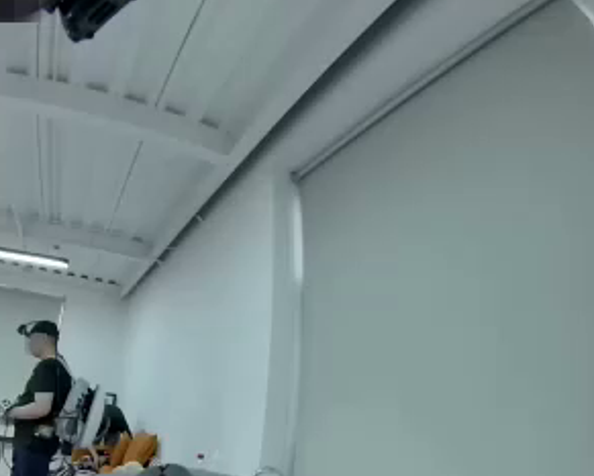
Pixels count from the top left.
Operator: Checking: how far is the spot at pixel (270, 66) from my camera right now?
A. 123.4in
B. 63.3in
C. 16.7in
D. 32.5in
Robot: B
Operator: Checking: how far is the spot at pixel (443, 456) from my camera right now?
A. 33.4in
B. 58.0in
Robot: A
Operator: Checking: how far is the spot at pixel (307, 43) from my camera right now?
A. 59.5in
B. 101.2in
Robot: A
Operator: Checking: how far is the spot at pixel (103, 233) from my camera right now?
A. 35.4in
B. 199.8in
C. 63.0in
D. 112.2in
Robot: D
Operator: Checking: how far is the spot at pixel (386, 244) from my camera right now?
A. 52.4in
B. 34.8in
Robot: A
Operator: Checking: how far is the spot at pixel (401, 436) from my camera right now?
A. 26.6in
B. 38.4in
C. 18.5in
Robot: B
